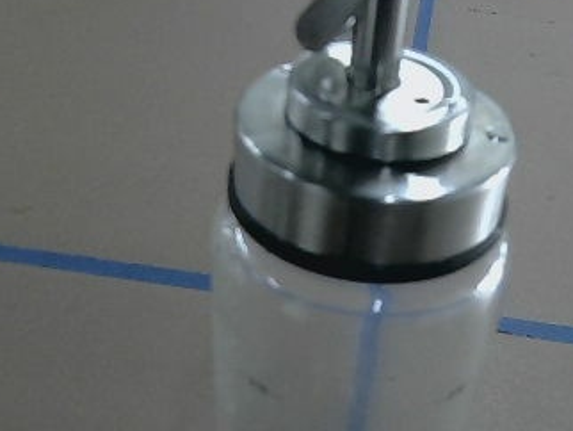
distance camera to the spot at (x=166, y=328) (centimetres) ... 33.9
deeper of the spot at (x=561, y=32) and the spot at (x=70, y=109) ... spot at (x=561, y=32)
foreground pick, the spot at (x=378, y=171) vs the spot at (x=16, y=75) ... spot at (x=378, y=171)
